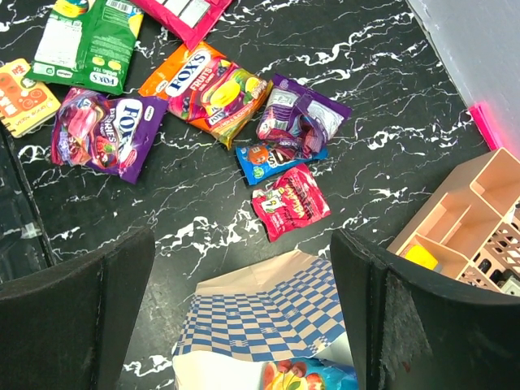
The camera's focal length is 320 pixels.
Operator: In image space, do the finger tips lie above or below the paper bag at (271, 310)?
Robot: Above.
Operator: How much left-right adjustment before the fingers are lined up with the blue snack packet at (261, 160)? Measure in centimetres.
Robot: right by 1.3
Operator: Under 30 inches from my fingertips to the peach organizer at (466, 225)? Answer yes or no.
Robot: Yes.
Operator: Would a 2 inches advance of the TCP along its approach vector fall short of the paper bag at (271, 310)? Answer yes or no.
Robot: No.
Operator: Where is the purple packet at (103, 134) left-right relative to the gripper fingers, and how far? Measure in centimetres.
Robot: left by 20.7
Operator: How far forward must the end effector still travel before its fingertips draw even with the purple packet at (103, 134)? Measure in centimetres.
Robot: 27.3
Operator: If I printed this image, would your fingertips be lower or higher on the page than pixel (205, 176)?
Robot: Lower.
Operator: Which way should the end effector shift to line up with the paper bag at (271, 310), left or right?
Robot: right
